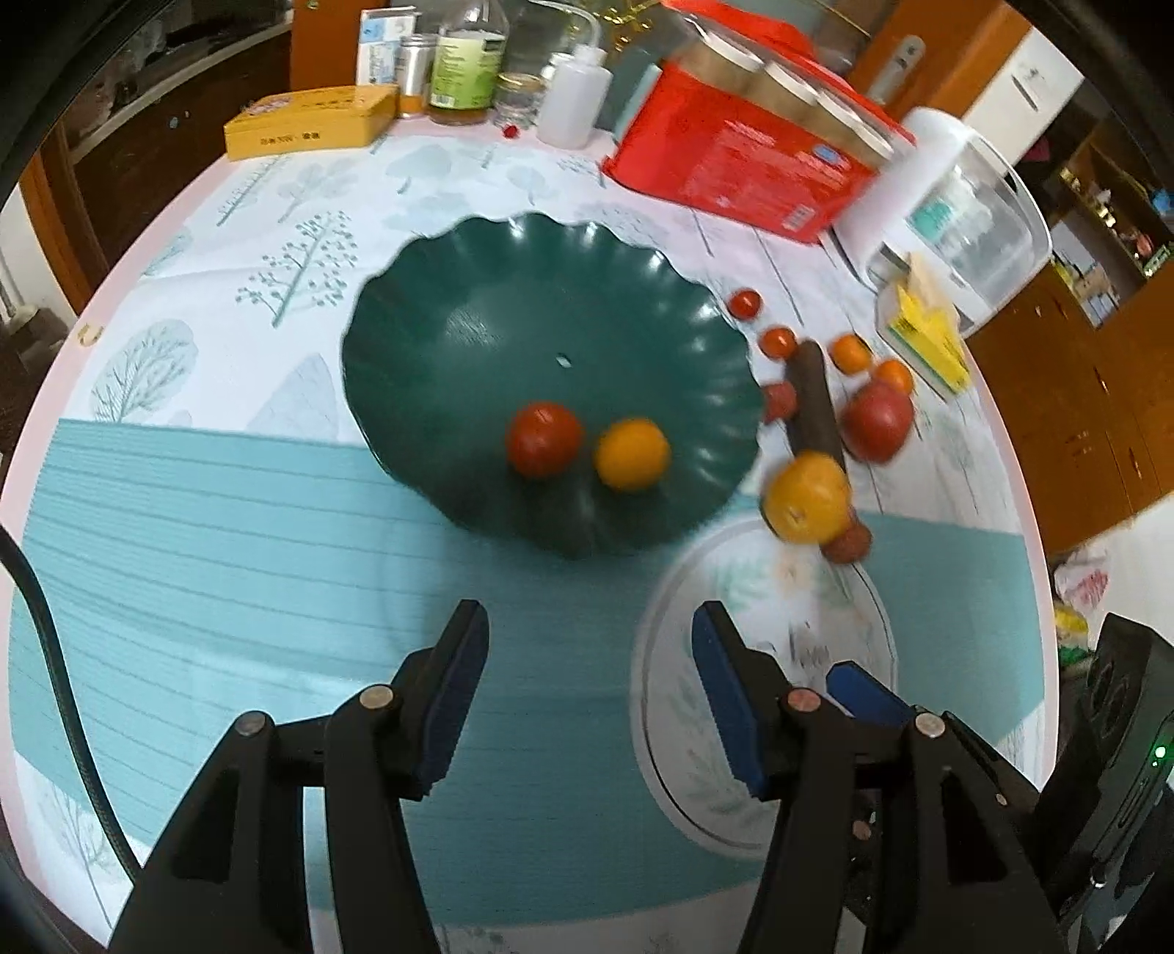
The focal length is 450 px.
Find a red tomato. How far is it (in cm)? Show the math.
Location: (544, 439)
Edge pixels: (529, 477), (558, 404)
Size in pixels = sqrt((558 - 529)^2 + (477 - 404)^2) = 79 px
Real size: about 3.6 cm
Depth = focal length * real size / size in pixels = 450 * 3.6 / 79 = 20.5 cm
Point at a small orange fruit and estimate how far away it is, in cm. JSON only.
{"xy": [850, 352], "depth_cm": 32.7}
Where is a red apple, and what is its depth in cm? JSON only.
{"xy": [878, 415], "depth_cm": 26.2}
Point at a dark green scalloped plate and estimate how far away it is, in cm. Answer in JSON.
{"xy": [486, 319], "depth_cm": 24.6}
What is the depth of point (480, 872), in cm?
14.2
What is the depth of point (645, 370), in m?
0.265
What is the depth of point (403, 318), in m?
0.222
